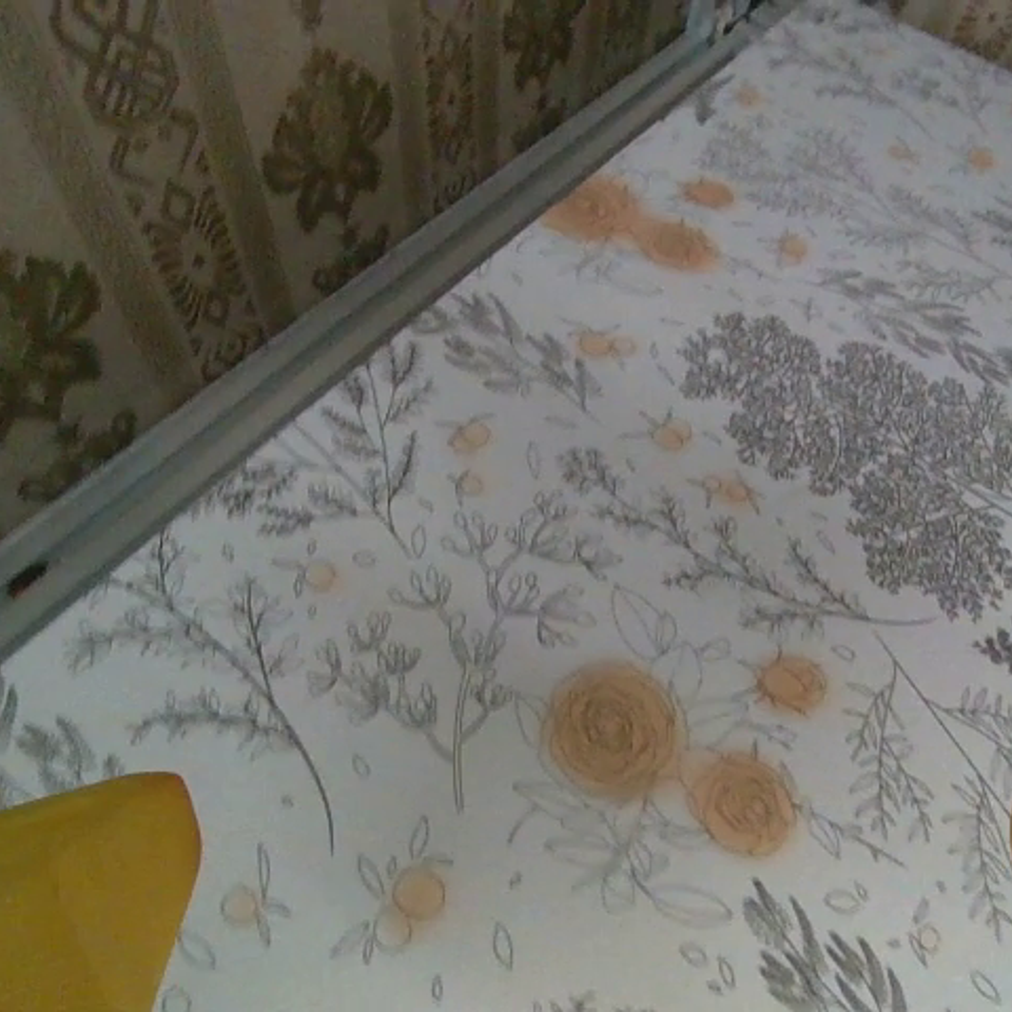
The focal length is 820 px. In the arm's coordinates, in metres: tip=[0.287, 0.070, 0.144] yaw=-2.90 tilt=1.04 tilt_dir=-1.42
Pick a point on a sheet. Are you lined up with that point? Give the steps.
Sheet: at (618, 663)
Where the gripper would land if lowered straight down: (523, 937)
Gap right in the picture ≈ 0.026 m
Gap up in the picture ≈ 0.073 m
Picture right, in the arm's axes = (cos(yaw), sin(yaw)) = (cos(-2.90), sin(-2.90)) = (-0.971, -0.239)
Picture up, in the arm's axes = (-sin(yaw), cos(yaw)) = (0.239, -0.971)
Move = gap right · picture right + gap up · picture up = 0.026 · (-0.971, -0.239) + 0.073 · (0.239, -0.971) = (-0.008, -0.077) m
New position = tip + move = (0.287, 0.070) + (-0.008, -0.077) = (0.279, -0.007) m
Distance to move = √((-0.008)² + (-0.077)²) = 0.077 m
Lined up (within 0.02 m)? 0.077 ≥ 0.02, so no
